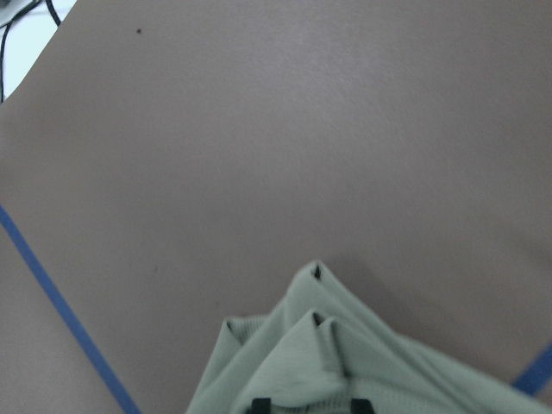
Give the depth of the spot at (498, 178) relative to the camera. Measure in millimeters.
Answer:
200 mm from the camera.
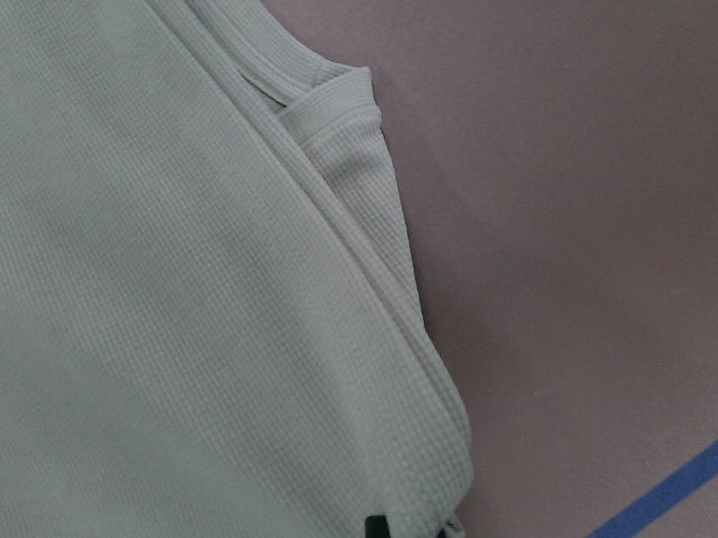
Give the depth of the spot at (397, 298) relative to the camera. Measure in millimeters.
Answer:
167 mm from the camera.
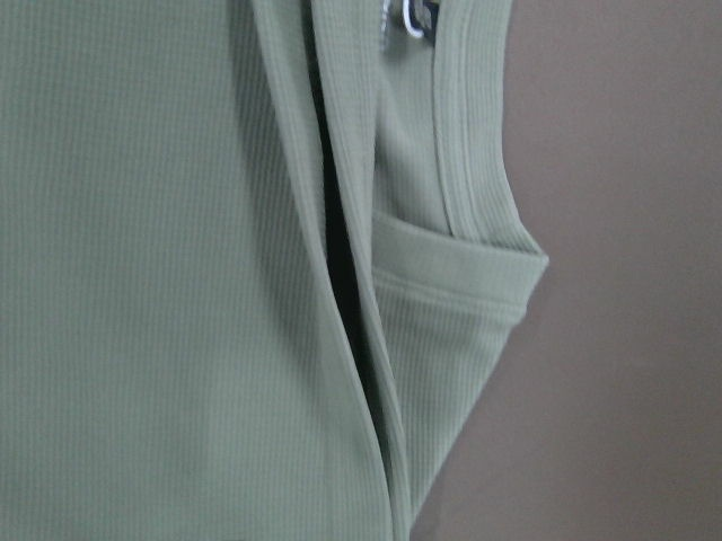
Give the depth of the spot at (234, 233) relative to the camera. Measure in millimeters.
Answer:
173 mm from the camera.
